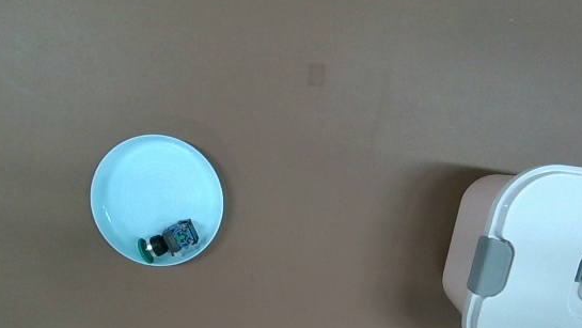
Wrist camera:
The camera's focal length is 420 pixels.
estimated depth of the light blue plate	58 cm
